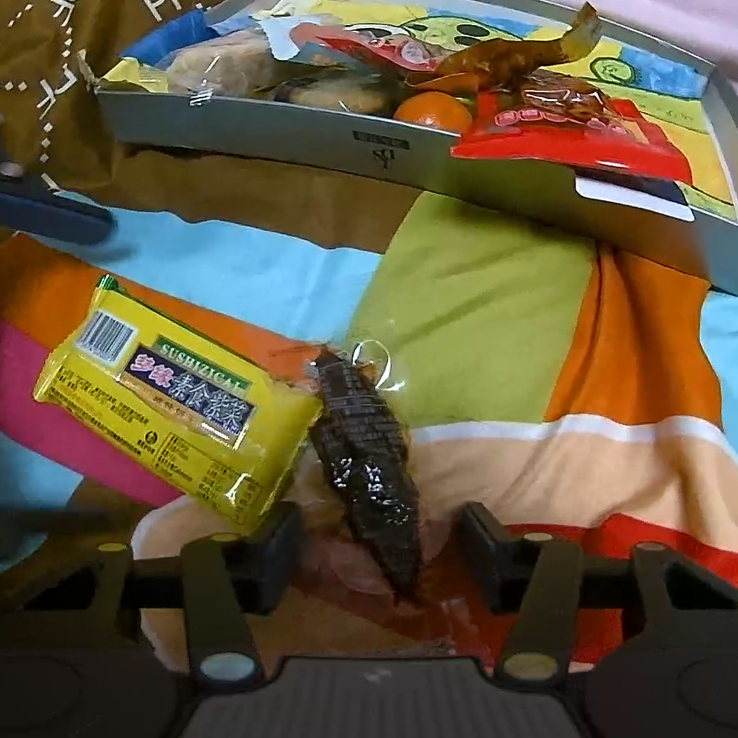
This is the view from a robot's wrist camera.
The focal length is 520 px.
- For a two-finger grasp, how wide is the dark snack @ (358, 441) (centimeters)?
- roughly 2.5 centimeters
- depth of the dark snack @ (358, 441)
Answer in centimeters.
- Depth: 15.9 centimeters.
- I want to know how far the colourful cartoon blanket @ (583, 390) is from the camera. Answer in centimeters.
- Approximately 16.5 centimeters.
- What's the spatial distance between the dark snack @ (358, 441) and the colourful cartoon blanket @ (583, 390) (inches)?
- Best guess: 3.0 inches.
